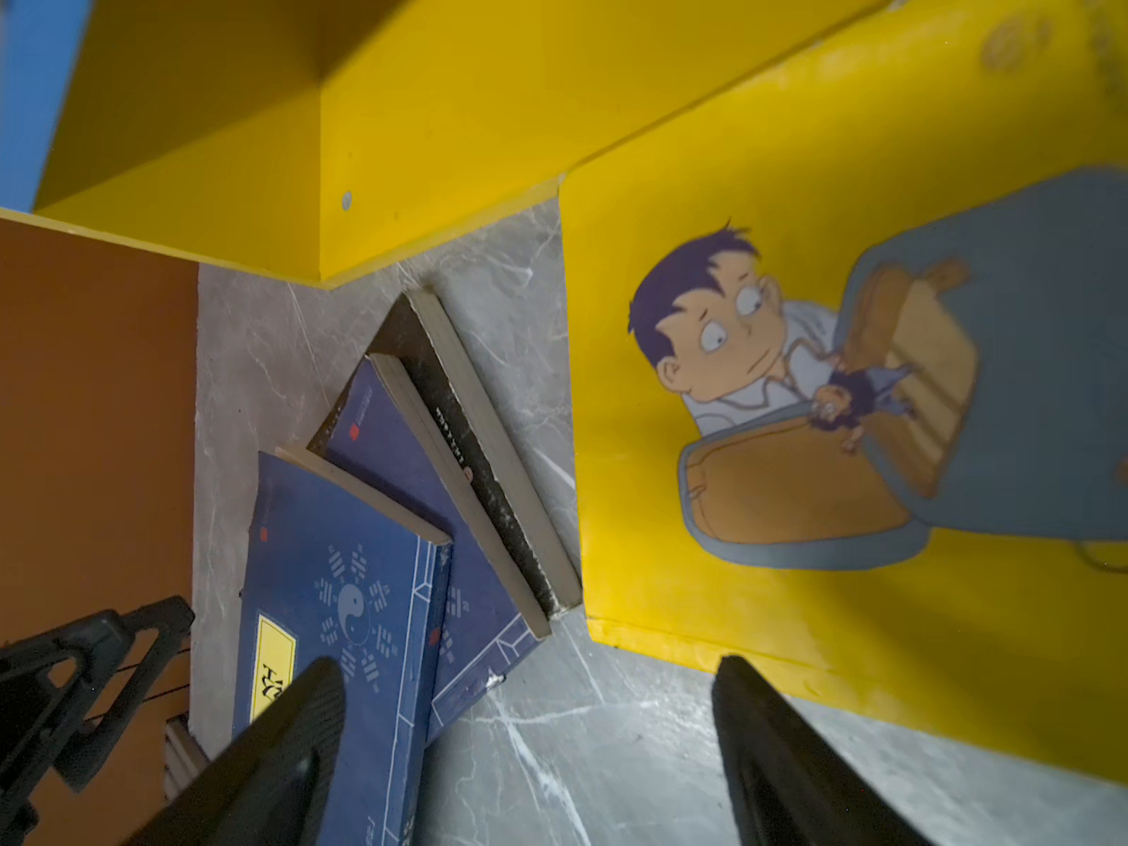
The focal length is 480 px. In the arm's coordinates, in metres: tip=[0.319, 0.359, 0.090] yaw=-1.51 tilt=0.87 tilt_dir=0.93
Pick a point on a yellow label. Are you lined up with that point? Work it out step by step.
Yellow label: at (276, 644)
Where the gripper would land if it went straight down: (658, 603)
Error right in the picture ≈ -0.195 m
Error up in the picture ≈ -0.053 m
Picture right, in the arm's axes = (cos(yaw), sin(yaw)) = (cos(-1.51), sin(-1.51)) = (0.061, -0.998)
Picture up, in the arm's axes = (-sin(yaw), cos(yaw)) = (0.998, 0.061)
Move = error right · picture right + error up · picture up = -0.195 · (0.061, -0.998) + (-0.053) · (0.998, 0.061) = (-0.065, 0.191) m
New position = tip + move = (0.319, 0.359) + (-0.065, 0.191) = (0.254, 0.550) m
Length of the move = √((-0.065)² + 0.191²) = 0.202 m
Lined up (within 0.02 m)? 0.202 ≥ 0.02, so no
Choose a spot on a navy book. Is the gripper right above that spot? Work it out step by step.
Navy book: at (347, 562)
Where the gripper would land if it went straight down: (658, 603)
Error right in the picture ≈ -0.134 m
Error up in the picture ≈ -0.005 m (measured in the arm's xy plane; from this camera angle, the point appears above the landing spot)
Picture right, in the arm's axes = (cos(yaw), sin(yaw)) = (cos(-1.51), sin(-1.51)) = (0.061, -0.998)
Picture up, in the arm's axes = (-sin(yaw), cos(yaw)) = (0.998, 0.061)
Move = error right · picture right + error up · picture up = -0.134 · (0.061, -0.998) + (-0.005) · (0.998, 0.061) = (-0.013, 0.133) m
New position = tip + move = (0.319, 0.359) + (-0.013, 0.133) = (0.306, 0.492) m
Length of the move = √((-0.013)² + 0.133²) = 0.134 m
Lined up (within 0.02 m)? 0.134 ≥ 0.02, so no
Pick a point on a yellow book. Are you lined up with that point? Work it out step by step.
Yellow book: at (892, 268)
Where the gripper would land if it went straight down: (658, 603)
Error right in the picture ≈ 0.057 m
Error up in the picture ≈ 0.080 m
Picture right, in the arm's axes = (cos(yaw), sin(yaw)) = (cos(-1.51), sin(-1.51)) = (0.061, -0.998)
Picture up, in the arm's axes = (-sin(yaw), cos(yaw)) = (0.998, 0.061)
Move = error right · picture right + error up · picture up = 0.057 · (0.061, -0.998) + 0.080 · (0.998, 0.061) = (0.083, -0.052) m
New position = tip + move = (0.319, 0.359) + (0.083, -0.052) = (0.402, 0.307) m
Length of the move = √(0.083² + (-0.052)²) = 0.098 m
Lined up (within 0.02 m)? 0.098 ≥ 0.02, so no
